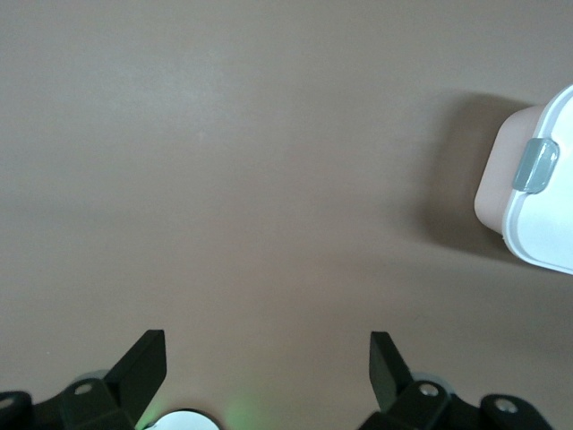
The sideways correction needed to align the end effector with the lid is 0.324 meters to the right.
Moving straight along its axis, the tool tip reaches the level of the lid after 0.275 meters.
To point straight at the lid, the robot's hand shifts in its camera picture up.
